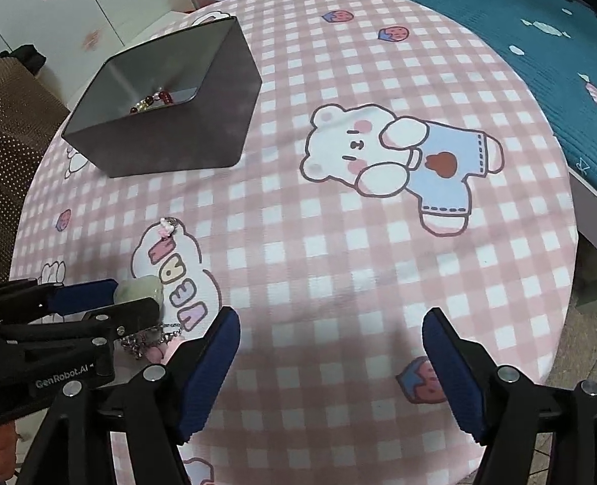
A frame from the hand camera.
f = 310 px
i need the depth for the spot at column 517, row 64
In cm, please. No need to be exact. 50 cm
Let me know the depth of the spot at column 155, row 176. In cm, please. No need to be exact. 23 cm
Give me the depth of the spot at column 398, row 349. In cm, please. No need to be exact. 15 cm
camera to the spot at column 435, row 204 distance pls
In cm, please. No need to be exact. 17 cm
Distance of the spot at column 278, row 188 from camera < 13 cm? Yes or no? no
